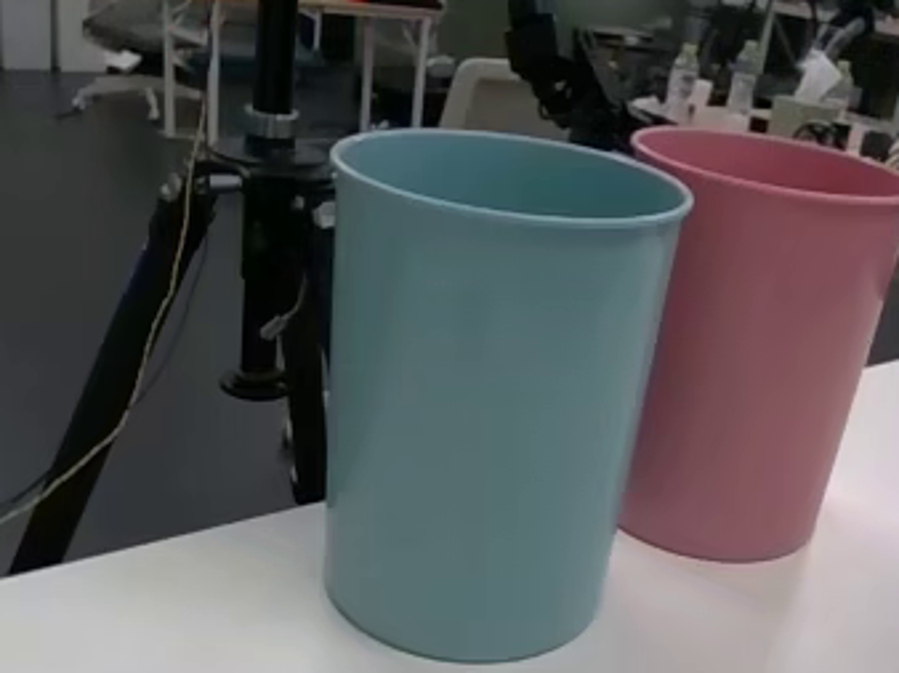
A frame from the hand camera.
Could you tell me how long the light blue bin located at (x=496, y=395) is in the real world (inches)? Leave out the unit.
10.5
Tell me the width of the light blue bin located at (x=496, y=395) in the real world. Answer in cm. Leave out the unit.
14.4
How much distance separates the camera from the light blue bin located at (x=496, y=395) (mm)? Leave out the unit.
434
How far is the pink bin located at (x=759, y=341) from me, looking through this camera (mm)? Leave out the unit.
549
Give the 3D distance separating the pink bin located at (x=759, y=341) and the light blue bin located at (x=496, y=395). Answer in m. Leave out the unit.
0.179
